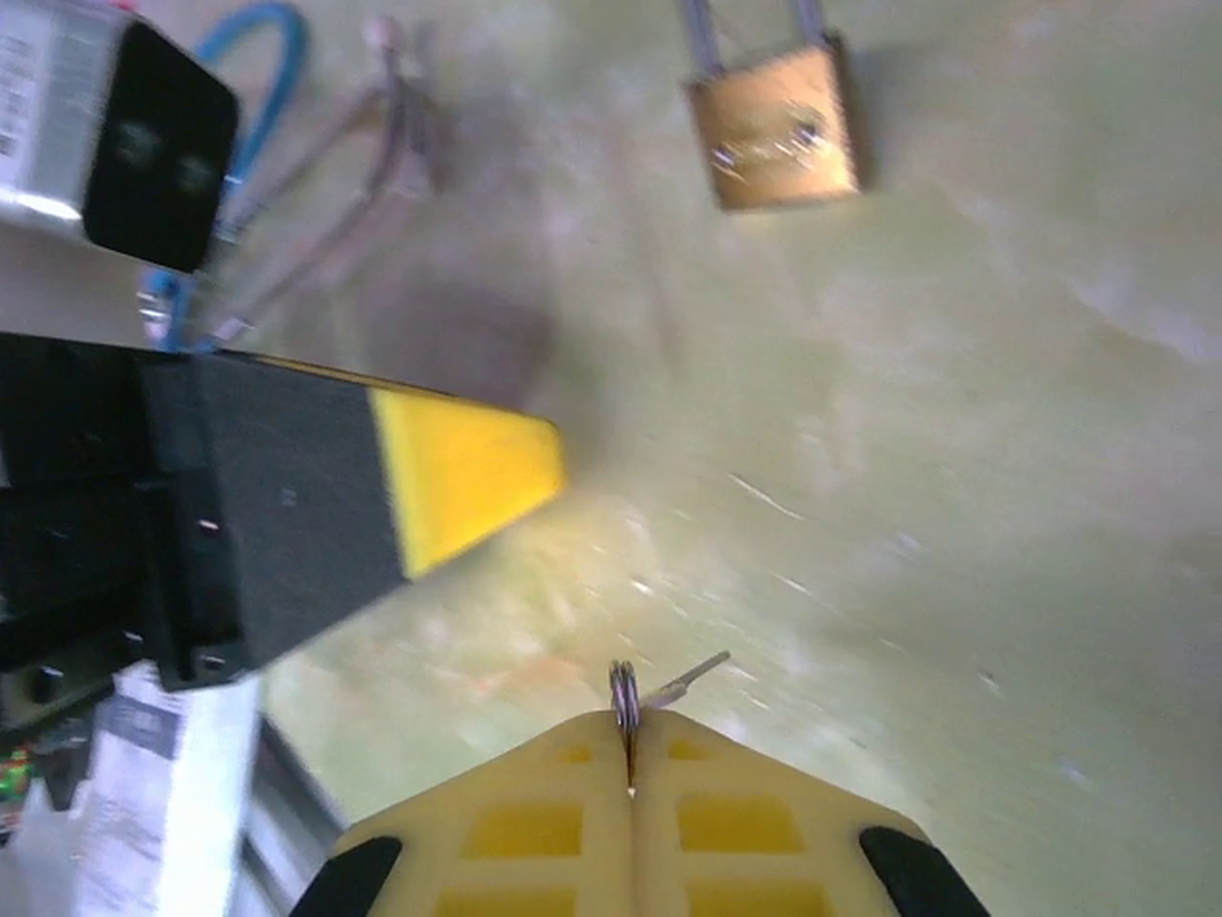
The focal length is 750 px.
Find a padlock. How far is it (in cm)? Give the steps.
Position in the image: (778, 125)
Endpoints: (692, 108), (851, 88)
Size in pixels = sqrt((851 - 692)^2 + (108 - 88)^2) = 160 px
True size ≈ 2.9 cm
Distance from the camera = focal length * true size / size in pixels = 750 * 2.9 / 160 = 13.6 cm
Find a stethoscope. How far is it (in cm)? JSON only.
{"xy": [167, 295], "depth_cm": 34.1}
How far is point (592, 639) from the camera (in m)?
0.160
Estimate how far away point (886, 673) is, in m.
0.121
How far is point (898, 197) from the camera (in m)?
0.135
